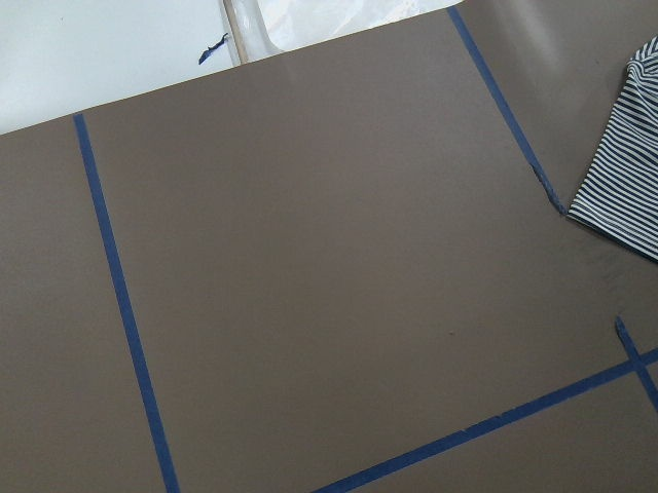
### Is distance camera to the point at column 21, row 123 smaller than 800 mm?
Yes.

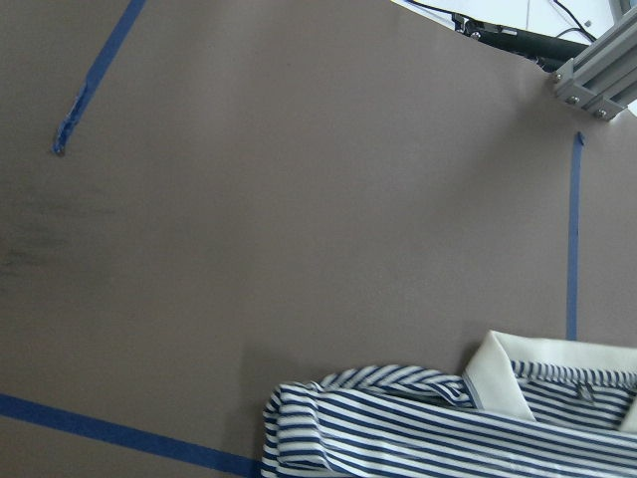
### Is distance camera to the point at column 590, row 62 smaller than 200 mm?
No.

